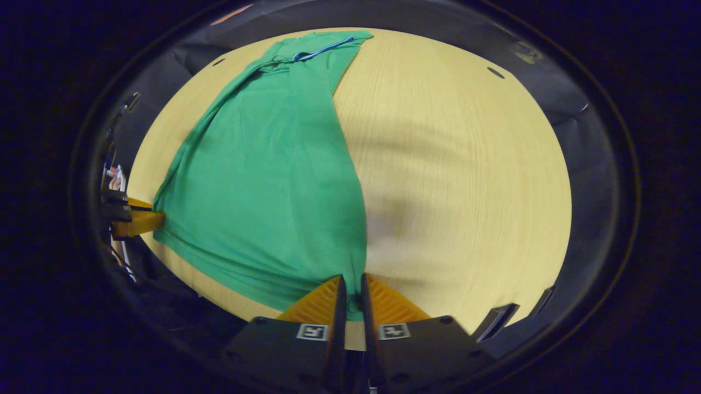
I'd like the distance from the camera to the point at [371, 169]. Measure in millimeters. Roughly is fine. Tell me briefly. Close to 141mm.
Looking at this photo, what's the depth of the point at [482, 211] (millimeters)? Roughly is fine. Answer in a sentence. Its depth is about 131mm.
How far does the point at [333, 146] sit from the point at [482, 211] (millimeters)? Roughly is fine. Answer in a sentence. That's roughly 154mm.
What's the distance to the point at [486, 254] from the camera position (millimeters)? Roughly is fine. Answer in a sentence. It's roughly 123mm from the lens.
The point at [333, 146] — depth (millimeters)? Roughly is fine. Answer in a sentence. Its depth is about 143mm.
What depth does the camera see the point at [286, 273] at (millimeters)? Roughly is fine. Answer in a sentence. The camera is 127mm from the point at [286, 273].
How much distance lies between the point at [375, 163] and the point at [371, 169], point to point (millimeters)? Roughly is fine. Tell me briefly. Best guess: 7mm.
